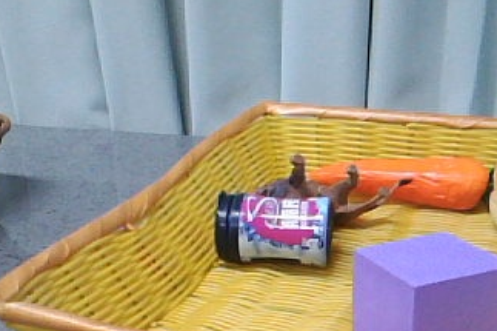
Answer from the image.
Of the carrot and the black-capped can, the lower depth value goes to the black-capped can.
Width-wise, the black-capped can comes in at forty-two millimetres.
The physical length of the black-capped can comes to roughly seventy-nine millimetres.
